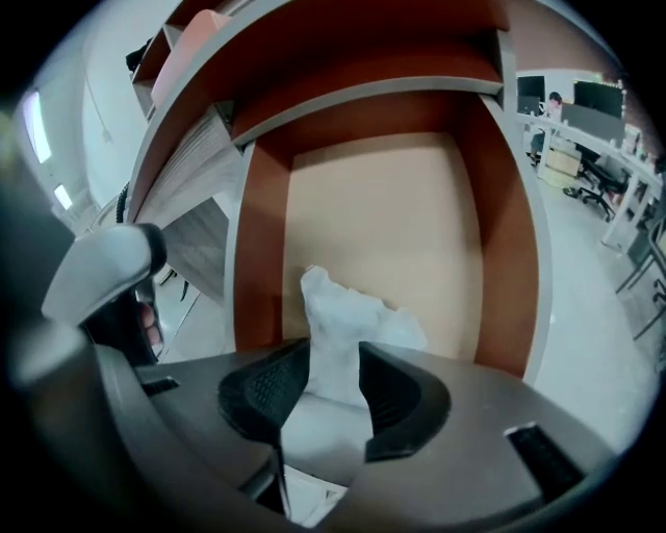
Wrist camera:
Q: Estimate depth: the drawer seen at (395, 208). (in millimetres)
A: roughly 122 mm
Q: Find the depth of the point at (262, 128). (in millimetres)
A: roughly 97 mm
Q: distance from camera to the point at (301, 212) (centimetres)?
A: roughly 15.0 cm
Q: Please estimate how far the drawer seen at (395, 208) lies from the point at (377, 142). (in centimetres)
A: roughly 8.0 cm
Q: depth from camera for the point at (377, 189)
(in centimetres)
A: roughly 12.8 cm
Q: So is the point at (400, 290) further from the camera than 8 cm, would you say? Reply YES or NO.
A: YES
